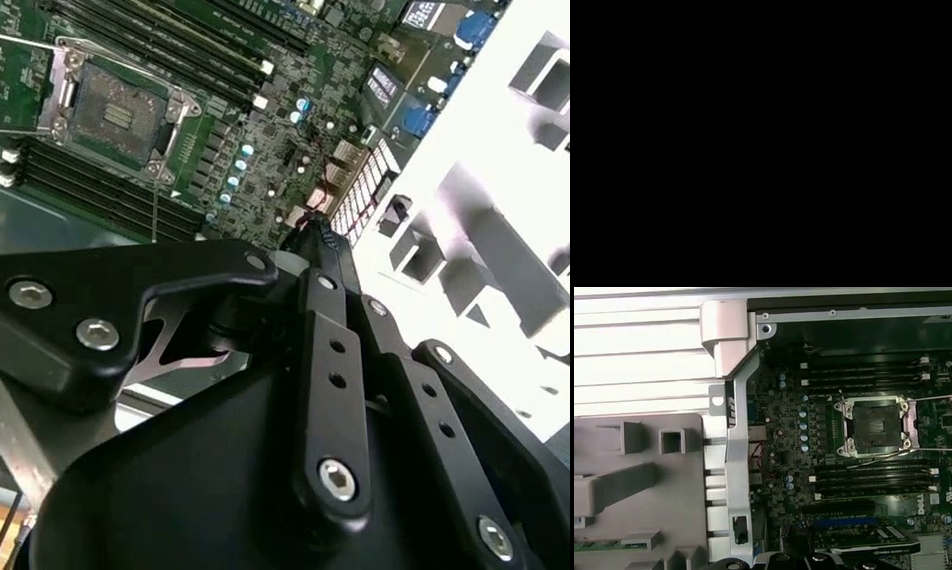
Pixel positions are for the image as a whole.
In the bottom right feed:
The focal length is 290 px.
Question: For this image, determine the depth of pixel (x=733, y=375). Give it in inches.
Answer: Approx. 8.9 in

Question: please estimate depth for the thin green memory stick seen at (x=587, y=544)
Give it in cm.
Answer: Approx. 37.1 cm

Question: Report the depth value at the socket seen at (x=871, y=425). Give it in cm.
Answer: Approx. 35.5 cm

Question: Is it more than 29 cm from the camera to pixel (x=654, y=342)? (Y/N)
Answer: Y

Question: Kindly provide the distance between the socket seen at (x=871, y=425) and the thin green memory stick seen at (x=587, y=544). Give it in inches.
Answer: Approx. 15.0 in

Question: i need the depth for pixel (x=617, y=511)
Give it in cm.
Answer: Approx. 38.2 cm

